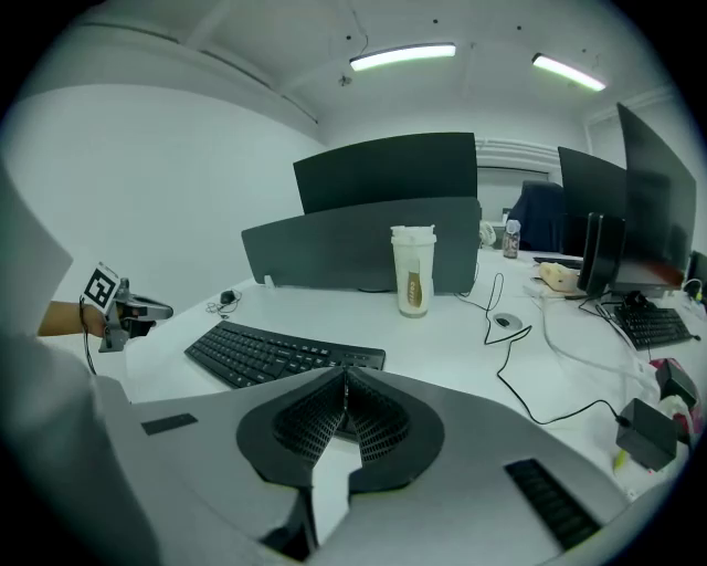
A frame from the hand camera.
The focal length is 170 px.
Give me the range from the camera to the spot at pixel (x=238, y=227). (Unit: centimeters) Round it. 146 centimeters
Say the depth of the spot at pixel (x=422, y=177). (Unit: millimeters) 462 millimeters
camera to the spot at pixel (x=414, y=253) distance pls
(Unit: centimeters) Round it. 30 centimeters
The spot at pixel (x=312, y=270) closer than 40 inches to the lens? yes
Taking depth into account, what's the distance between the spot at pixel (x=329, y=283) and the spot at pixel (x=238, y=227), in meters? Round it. 1.51 meters
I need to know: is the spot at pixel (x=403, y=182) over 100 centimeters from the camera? no
